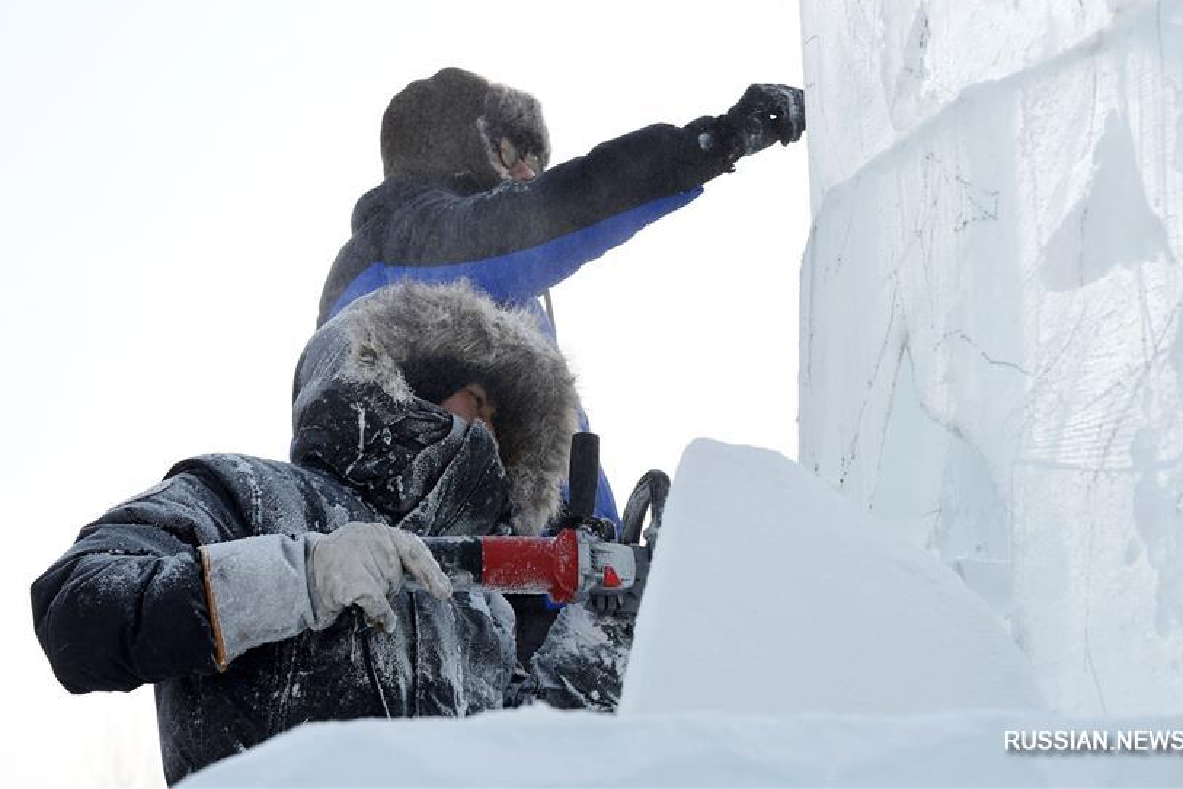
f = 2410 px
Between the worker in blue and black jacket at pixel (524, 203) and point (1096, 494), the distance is 1.69 metres.
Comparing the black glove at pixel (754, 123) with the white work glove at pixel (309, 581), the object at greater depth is the black glove.
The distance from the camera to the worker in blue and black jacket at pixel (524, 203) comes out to 3.62 metres.
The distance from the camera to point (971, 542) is 2.15 metres.
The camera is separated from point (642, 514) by 3.17 metres.
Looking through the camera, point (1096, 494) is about 2.05 metres away.
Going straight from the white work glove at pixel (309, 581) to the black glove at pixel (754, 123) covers 1.05 metres.
